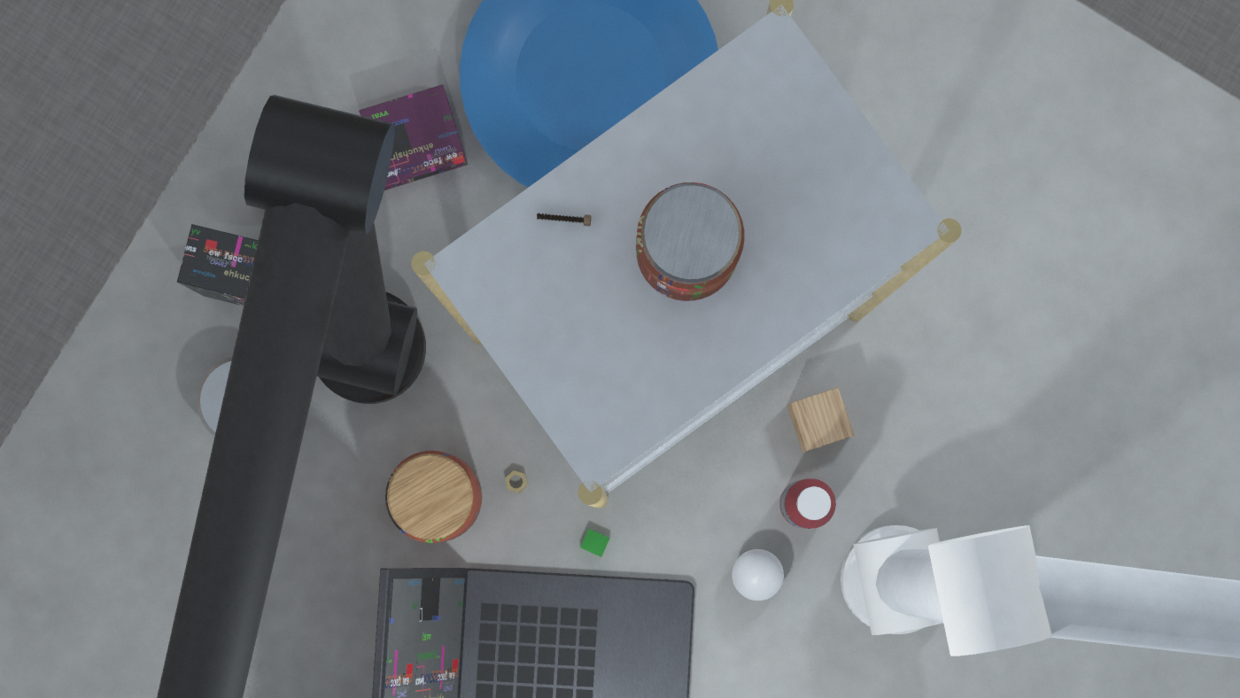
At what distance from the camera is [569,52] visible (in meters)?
2.48

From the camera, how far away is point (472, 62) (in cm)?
246.1

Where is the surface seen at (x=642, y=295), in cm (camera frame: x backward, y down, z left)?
(-175.3, -3.7, -1.5)

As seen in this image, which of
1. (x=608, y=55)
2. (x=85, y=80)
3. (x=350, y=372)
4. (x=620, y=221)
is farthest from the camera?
(x=85, y=80)

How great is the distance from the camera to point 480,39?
2.46 meters

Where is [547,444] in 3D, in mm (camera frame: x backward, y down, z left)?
(-2456, 92, 69)

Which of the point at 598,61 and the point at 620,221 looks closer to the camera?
the point at 620,221

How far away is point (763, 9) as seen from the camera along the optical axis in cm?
248.4

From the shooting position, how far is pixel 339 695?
2441mm

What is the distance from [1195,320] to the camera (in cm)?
246.3

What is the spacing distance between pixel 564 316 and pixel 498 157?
0.72 m

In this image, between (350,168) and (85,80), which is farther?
(85,80)

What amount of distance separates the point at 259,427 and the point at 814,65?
48.4 cm

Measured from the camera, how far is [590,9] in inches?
97.63

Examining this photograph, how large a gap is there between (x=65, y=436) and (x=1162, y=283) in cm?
106.7

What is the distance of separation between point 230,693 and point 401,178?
0.67m

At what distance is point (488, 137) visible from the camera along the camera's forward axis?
8.056ft
